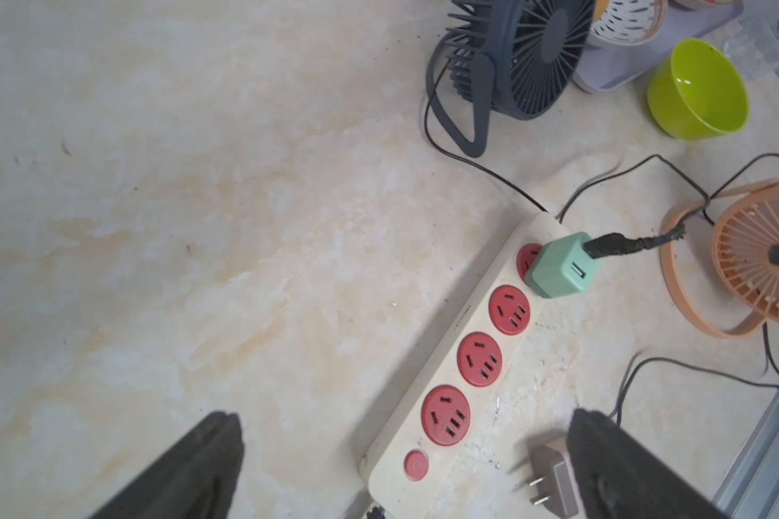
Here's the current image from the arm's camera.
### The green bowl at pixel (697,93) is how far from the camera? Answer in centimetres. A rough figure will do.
43 centimetres.

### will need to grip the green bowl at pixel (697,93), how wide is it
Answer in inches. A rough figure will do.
4 inches.

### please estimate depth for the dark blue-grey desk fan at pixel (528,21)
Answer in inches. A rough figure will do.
10 inches.

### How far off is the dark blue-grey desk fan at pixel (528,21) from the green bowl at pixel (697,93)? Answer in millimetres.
312 millimetres.

